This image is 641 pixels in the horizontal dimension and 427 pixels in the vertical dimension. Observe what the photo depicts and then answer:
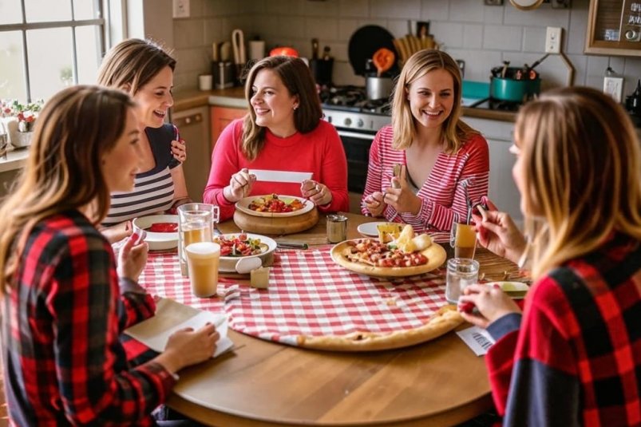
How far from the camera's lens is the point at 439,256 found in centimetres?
201

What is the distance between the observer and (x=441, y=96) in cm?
264

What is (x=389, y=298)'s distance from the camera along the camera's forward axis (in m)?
1.81

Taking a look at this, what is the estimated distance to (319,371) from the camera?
1476 millimetres

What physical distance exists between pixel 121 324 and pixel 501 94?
291 centimetres

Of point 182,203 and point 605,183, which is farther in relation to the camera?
point 182,203

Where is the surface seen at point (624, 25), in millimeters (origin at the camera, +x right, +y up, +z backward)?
(1501, 930, -3549)

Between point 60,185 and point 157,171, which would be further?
point 157,171

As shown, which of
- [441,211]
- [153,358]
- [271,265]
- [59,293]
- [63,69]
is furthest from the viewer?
[63,69]

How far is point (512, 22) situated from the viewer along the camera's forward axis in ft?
13.5

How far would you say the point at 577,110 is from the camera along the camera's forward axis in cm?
127

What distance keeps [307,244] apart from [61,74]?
221 centimetres

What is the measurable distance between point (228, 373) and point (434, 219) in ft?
3.86

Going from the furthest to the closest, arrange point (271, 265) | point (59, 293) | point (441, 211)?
point (441, 211) → point (271, 265) → point (59, 293)

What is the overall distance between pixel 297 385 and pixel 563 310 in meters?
0.53

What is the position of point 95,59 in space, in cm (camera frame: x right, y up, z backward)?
(-125, 85, -398)

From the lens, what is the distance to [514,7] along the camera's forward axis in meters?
4.05

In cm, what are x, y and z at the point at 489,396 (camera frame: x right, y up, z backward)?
(34, -36, -143)

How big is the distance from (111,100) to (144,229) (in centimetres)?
91

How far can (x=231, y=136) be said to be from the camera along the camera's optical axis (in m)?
2.78

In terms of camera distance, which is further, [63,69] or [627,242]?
[63,69]

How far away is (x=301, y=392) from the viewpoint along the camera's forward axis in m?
1.39

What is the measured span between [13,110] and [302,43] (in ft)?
6.95
